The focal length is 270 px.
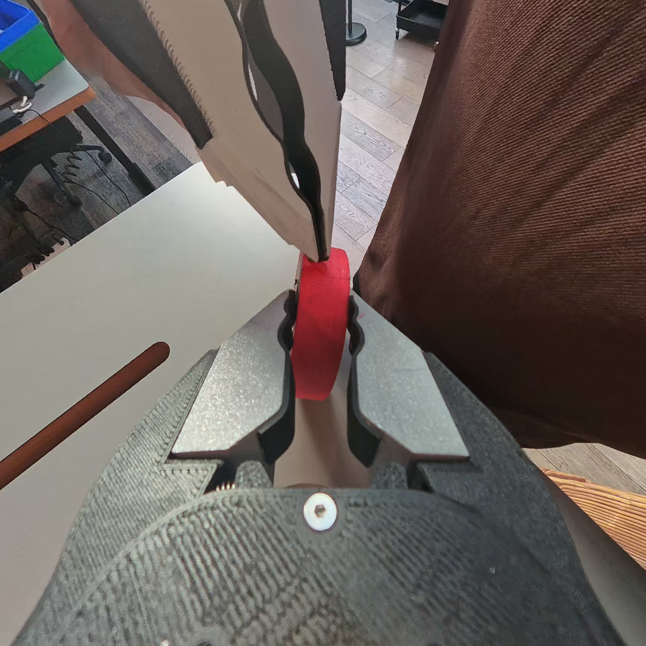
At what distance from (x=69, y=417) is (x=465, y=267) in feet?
1.054

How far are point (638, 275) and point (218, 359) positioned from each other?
6.27 inches

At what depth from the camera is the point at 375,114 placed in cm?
172.9

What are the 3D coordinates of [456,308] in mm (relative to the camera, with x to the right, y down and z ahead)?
(93, -10, 189)

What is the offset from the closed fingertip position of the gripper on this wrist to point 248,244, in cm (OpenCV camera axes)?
(-7.2, -6.1, 11.0)

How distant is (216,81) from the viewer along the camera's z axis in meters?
0.087

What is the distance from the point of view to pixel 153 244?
0.274 metres

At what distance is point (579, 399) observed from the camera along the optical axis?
0.509 feet

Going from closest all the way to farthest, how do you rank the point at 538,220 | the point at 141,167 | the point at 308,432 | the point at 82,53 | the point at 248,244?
the point at 82,53
the point at 538,220
the point at 308,432
the point at 248,244
the point at 141,167

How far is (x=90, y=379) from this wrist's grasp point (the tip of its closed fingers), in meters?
0.222

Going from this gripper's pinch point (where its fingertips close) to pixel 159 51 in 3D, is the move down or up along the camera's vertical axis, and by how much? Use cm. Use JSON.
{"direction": "up", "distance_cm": 6.4}

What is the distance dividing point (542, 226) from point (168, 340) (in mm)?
268

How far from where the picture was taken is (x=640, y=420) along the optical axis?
0.452 feet

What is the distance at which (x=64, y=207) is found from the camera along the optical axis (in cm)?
173.7

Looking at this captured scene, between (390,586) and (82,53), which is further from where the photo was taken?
(82,53)

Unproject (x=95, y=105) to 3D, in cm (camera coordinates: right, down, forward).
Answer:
(-175.0, -167.0, 208.0)

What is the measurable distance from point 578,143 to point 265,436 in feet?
0.520

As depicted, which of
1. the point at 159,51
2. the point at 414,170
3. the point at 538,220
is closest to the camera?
the point at 159,51

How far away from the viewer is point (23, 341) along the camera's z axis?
24.9cm

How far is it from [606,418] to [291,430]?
18.5cm

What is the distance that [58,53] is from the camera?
1030mm

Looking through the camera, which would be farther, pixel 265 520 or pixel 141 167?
pixel 141 167

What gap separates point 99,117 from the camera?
6.643 feet

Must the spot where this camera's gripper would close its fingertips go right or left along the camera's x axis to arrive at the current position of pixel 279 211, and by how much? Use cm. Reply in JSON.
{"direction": "left", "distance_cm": 1.8}

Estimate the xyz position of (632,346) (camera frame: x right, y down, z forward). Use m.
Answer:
(0.132, 0.010, 0.116)

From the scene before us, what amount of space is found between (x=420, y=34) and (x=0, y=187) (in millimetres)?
2536

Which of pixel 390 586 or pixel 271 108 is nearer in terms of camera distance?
pixel 390 586
